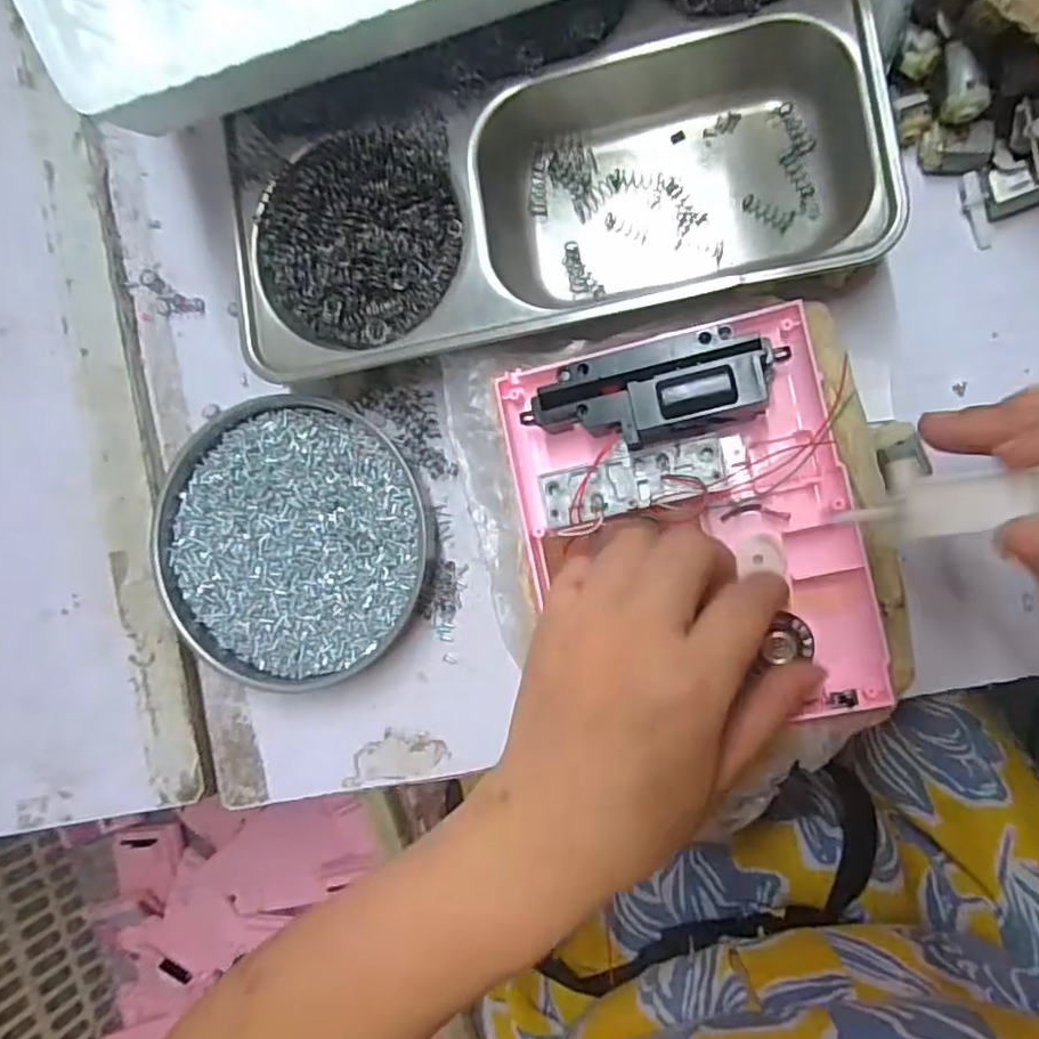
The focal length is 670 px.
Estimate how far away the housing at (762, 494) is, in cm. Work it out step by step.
Edges: (717, 319), (810, 722)
True size ≈ 17.0 cm
Size in the image = √((810 − 717)² + (722 − 319)²) = 414 px
Distance from the camera = focal length × true size ÷ size in the image = 670 × 17.0 ÷ 414 = 27.5 cm
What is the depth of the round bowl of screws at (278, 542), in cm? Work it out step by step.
Edges: (293, 395), (293, 690)
True size ≈ 14.4 cm
Size in the image = 690 − 395 = 295 px
Distance from the camera = focal length × true size ÷ size in the image = 670 × 14.4 ÷ 295 = 32.7 cm
